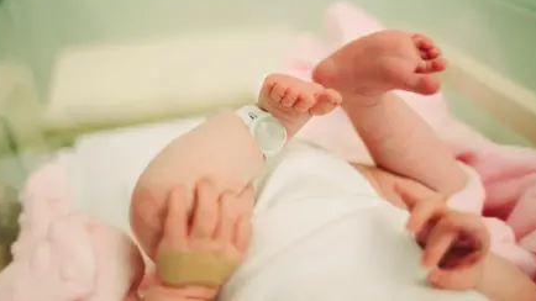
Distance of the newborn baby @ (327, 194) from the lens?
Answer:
Roughly 62.4 centimetres
